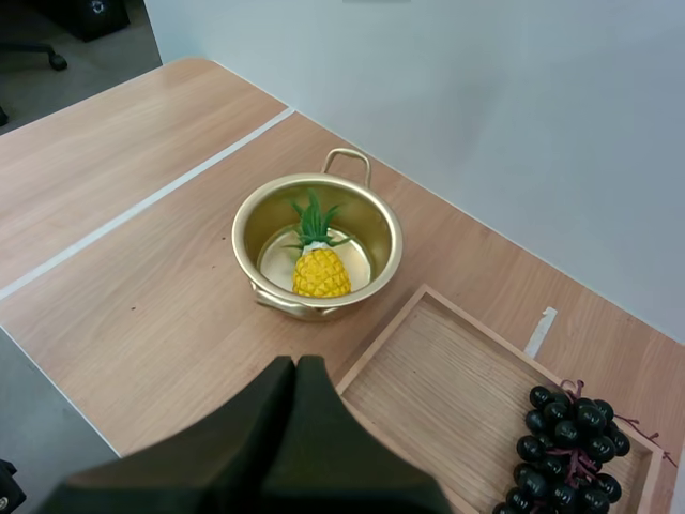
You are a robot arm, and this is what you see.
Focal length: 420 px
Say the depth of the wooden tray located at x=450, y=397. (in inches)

15.4 inches

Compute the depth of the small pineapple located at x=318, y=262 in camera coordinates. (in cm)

40.4 centimetres

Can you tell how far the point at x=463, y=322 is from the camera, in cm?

43.0 centimetres

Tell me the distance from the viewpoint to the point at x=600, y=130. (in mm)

378 millimetres

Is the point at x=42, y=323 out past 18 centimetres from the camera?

yes

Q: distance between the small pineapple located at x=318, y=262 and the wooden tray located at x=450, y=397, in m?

0.178 metres

